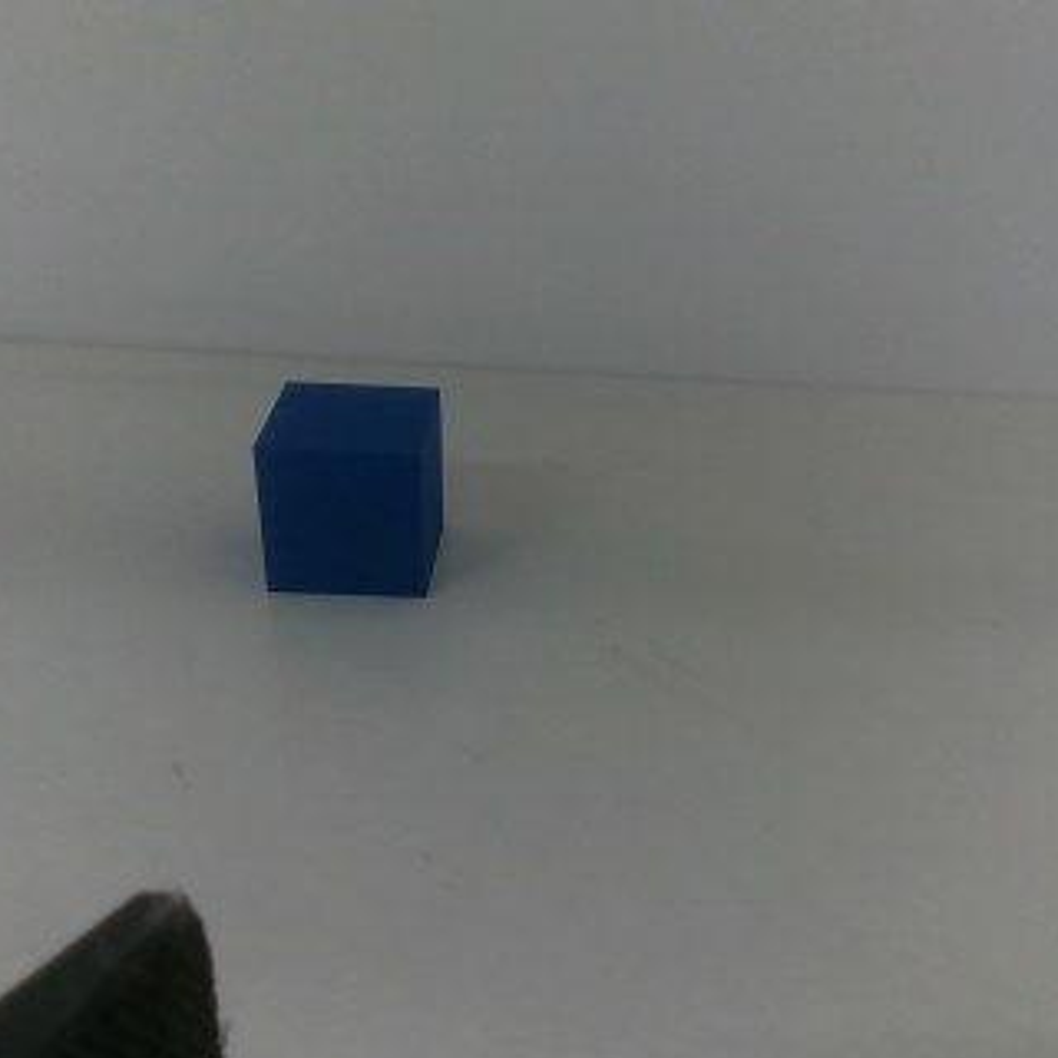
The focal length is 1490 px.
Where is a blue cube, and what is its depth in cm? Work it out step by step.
Location: (348, 441)
Edges: (344, 594), (352, 386)
Apparent size = √((352 - 344)² + (594 - 386)²) = 208 px
Physical size ≈ 6.8 cm
Distance = focal length · physical size / apparent size = 1490 · 6.8 / 208 = 48.7 cm
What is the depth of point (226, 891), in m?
0.35
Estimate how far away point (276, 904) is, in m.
0.35
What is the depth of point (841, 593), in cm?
48.5
